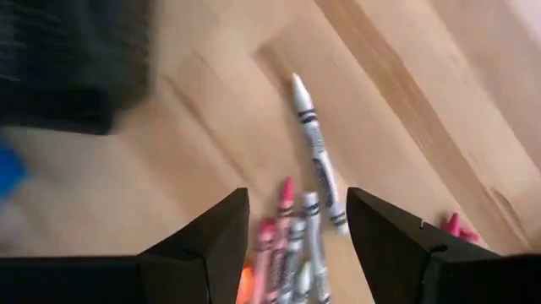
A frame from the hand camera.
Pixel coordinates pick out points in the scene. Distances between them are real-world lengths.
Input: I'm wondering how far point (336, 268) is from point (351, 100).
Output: 10.2 cm
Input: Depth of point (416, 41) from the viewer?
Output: 14.1 cm
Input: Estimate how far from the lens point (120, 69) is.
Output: 15.3 cm
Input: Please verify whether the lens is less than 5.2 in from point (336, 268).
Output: no
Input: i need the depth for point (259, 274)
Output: 17.1 cm
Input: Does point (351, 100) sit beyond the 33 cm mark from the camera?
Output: no
